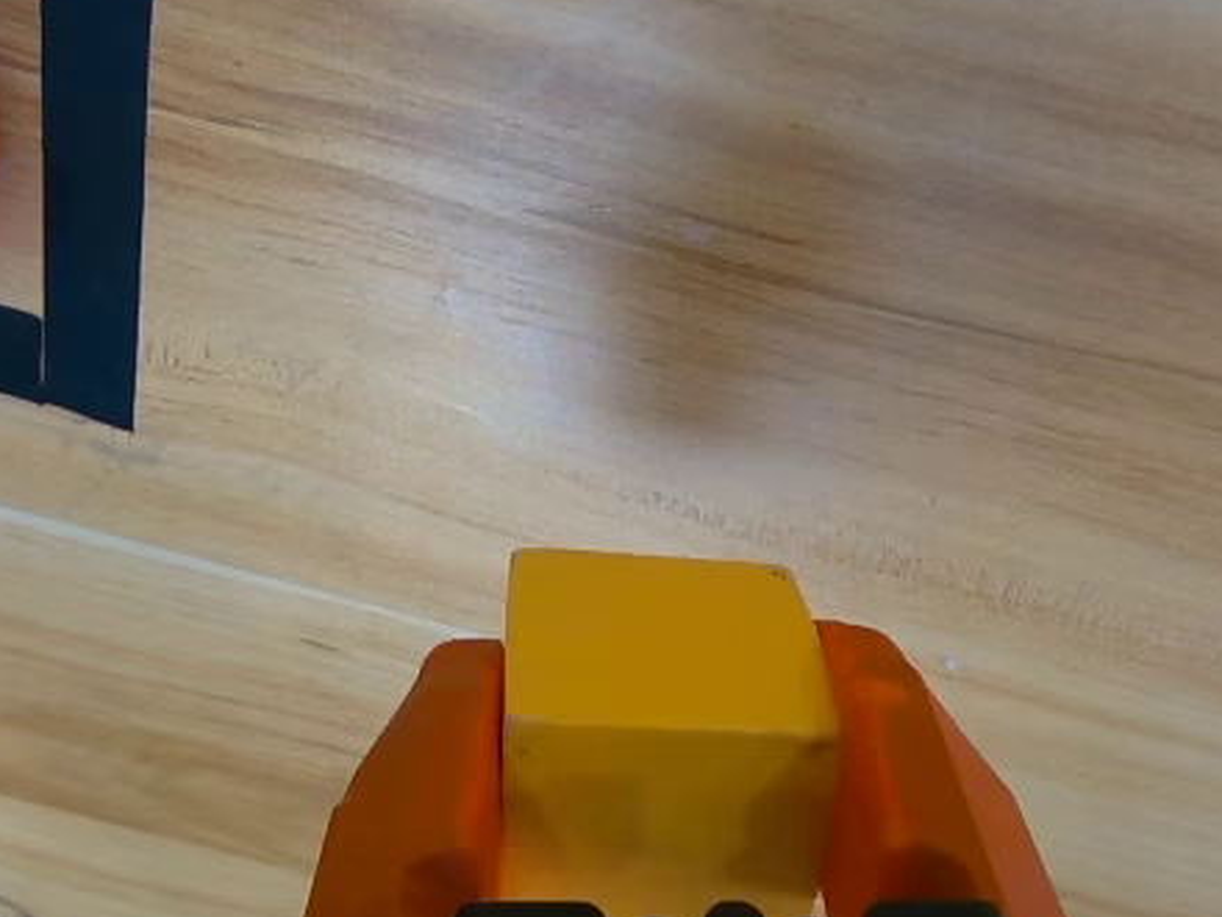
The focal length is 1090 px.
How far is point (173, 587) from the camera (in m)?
0.25
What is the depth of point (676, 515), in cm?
23.4
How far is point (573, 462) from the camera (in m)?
0.23
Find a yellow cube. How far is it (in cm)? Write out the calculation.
Position in the image: (670, 698)
Opposite edges: (507, 740), (838, 746)
Span in the image = √((838 - 507)² + (746 - 740)²) = 331 px
Physical span ≈ 3.7 cm
Distance from the camera = focal length × physical span / span in the image = 1090 × 3.7 / 331 = 12.2 cm
